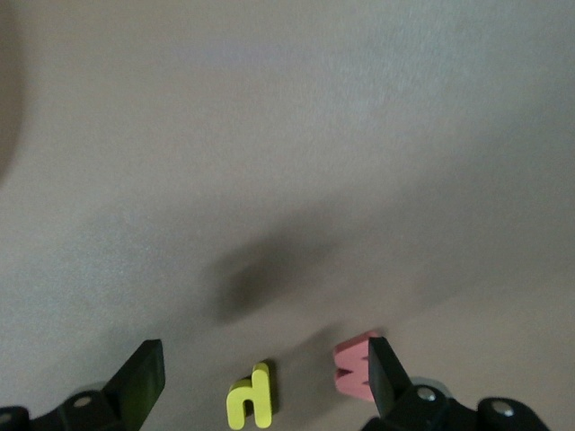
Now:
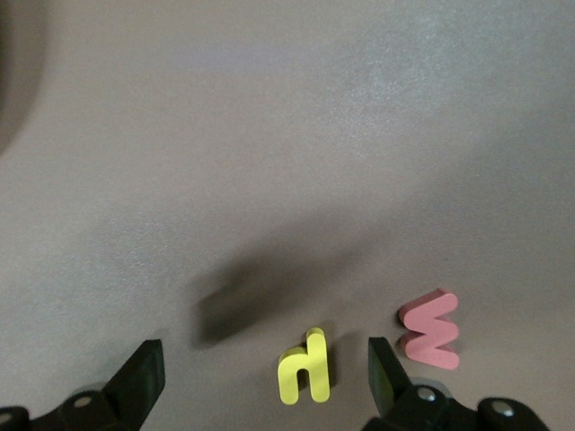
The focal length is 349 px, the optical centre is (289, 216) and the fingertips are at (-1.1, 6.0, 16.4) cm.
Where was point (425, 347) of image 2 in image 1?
[353, 382]
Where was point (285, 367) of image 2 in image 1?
[233, 397]
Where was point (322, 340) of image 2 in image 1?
[265, 376]
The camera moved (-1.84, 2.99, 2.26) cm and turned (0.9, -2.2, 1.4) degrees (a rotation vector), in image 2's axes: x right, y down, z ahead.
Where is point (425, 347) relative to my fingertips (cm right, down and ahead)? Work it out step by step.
In image 1: (353, 382)
Lens distortion: small
Without the rotation = (353, 382) rotated by (-0.9, 2.2, -1.4) degrees = (372, 388)
Disparity in x = 372 − 425 = -53 px
Pixels from centre = 372 − 289 = 83 px
Depth = (focal length × move right − pixels from centre × move ahead) ÷ disparity = (349 × (-1.84) − 83 × 2.26) ÷ (-53) = (-642.16 − 187.58) ÷ (-53) = -829.74 ÷ (-53) = 15.7 cm
Right of the camera = (x − centre x) × depth ÷ focal length = (425 − 289) × 15.7 ÷ 349 = 6.1 cm
Down from the camera = (y − centre y) × depth ÷ focal length = (347 − 216) × 15.7 ÷ 349 = 5.9 cm
From the fingertips = (right, down, depth) − fingertips = (6.1, 5.9, 15.7) − (-1.1, 6.0, 16.4) = (7.2, -0.1, -0.7) cm
If I closed now, would that point be between the fingertips? no
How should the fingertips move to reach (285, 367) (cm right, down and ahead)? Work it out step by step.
In image 1: (233, 397)
Lens distortion: small
Without the rotation = (233, 397) rotated by (-0.9, 2.2, -1.4) degrees = (251, 404)
Disparity in y = 404 − 367 = 37 px
Pixels from centre = 404 − 216 = 188 px
Depth = (focal length × move down − pixels from centre × move ahead) ÷ disparity = (349 × 2.99 − 188 × 2.26) ÷ 37 = (1043.51 − 424.88) ÷ 37 = 618.63 ÷ 37 = 16.7 cm
Right of the camera = (x − centre x) × depth ÷ focal length = (285 − 289) × 16.7 ÷ 349 = -0.2 cm
Down from the camera = (y − centre y) × depth ÷ focal length = (367 − 216) × 16.7 ÷ 349 = 7.2 cm
From the fingertips = (right, down, depth) − fingertips = (-0.2, 7.2, 16.7) − (-1.1, 6.0, 16.4) = (0.9, 1.2, 0.3) cm
If I closed now, would that point be between the fingertips? maybe
